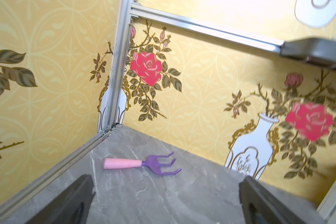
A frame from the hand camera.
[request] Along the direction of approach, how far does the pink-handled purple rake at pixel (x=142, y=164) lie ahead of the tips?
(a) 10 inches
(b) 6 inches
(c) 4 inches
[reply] a
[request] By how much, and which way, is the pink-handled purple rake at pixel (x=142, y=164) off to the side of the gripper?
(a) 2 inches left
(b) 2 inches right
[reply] a
